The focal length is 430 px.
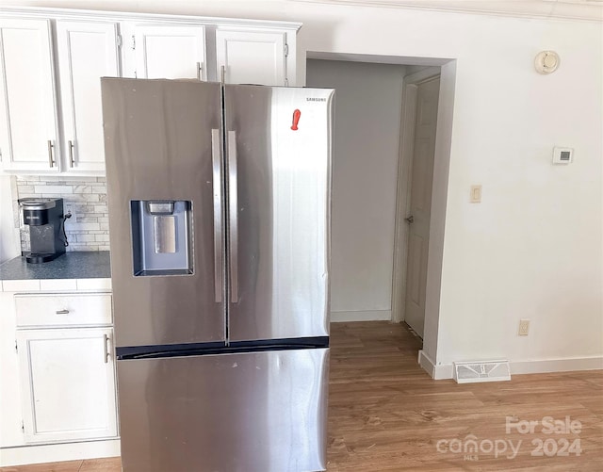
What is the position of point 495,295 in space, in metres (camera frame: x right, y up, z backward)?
(1.35, -0.41, -3.01)

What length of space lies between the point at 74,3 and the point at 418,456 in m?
3.00

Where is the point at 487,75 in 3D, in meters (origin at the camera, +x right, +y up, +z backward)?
(1.18, 1.02, -2.74)

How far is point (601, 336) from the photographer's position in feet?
10.5

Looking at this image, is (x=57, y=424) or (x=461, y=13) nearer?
(x=57, y=424)

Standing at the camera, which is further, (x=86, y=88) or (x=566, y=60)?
(x=566, y=60)

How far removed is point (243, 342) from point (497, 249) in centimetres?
195

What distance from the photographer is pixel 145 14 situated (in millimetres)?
2125

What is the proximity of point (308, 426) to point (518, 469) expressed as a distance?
3.67 ft

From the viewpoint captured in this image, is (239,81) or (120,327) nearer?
(120,327)

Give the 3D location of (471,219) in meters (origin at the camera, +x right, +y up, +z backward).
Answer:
(1.14, 0.11, -2.89)

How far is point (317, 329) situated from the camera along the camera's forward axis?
193 cm

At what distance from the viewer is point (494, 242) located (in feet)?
9.66

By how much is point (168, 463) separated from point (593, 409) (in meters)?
2.55

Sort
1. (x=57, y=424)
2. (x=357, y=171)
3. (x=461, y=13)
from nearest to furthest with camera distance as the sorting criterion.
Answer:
1. (x=57, y=424)
2. (x=461, y=13)
3. (x=357, y=171)

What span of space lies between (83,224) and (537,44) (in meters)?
3.04

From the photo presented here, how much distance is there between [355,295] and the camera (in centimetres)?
404

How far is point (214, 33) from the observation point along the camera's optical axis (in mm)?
2215

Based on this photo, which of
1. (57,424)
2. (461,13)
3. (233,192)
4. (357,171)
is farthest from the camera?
(357,171)

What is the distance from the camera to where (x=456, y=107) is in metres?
2.74

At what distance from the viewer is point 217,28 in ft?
7.22

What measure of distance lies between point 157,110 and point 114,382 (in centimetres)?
133

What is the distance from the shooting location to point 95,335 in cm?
207
